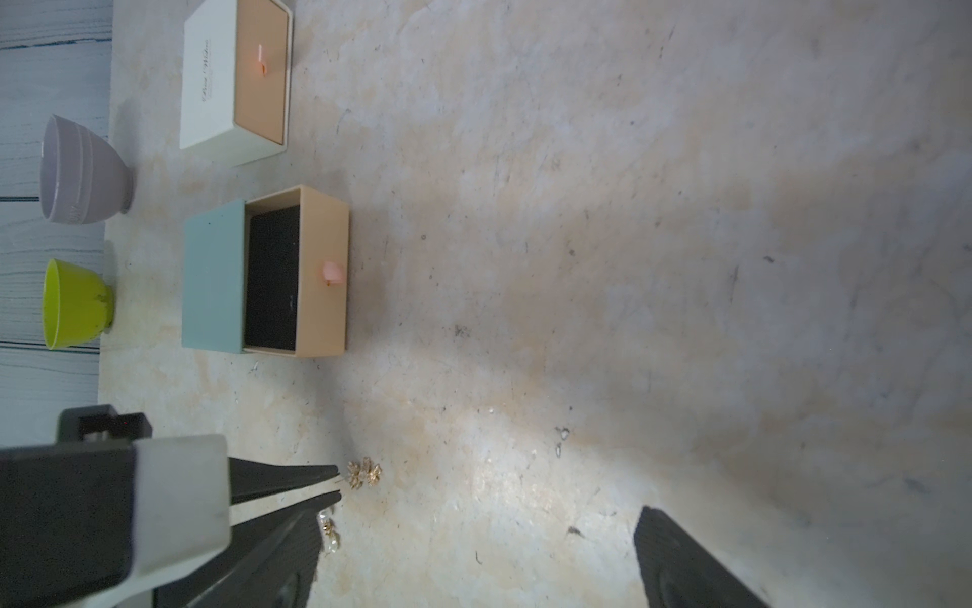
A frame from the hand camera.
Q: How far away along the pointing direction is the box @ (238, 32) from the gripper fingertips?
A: 21.2 cm.
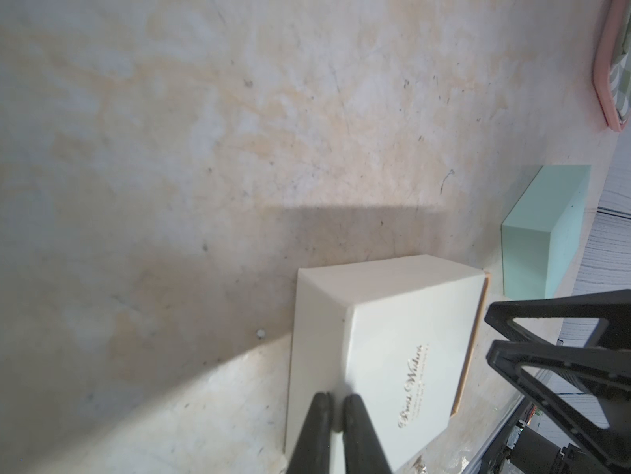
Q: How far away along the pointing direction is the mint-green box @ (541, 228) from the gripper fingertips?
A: 12.9 cm.
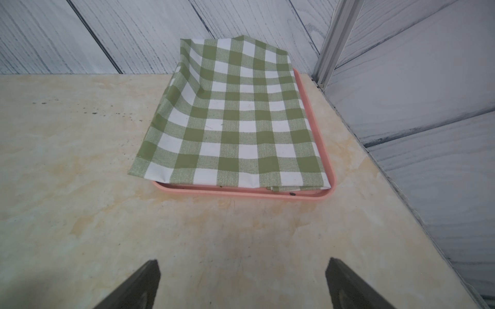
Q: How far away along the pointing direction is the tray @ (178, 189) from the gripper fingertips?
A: 8.6 cm.
